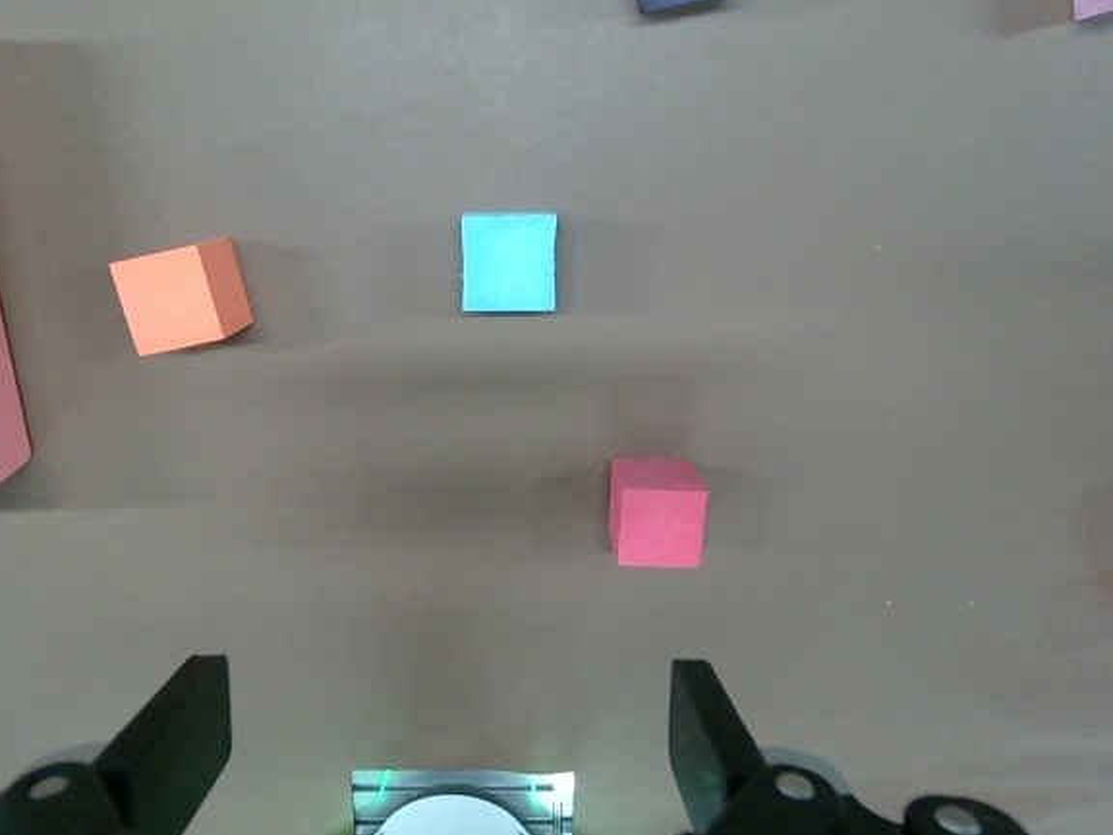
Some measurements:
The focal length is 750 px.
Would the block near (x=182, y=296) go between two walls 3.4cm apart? no
